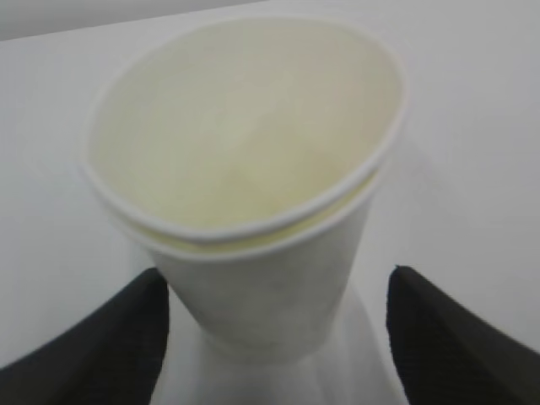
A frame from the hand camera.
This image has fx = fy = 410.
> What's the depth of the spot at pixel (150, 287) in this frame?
Its depth is about 0.105 metres.
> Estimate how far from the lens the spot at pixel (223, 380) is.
That's 0.136 metres.
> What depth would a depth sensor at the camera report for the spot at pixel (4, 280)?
I'd estimate 0.165 metres.
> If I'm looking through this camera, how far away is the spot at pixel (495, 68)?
Depth: 0.256 metres.
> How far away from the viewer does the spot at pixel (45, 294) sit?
0.160 metres.
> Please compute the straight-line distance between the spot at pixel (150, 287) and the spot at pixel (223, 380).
I get 0.051 metres.
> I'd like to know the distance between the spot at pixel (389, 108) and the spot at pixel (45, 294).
0.187 metres
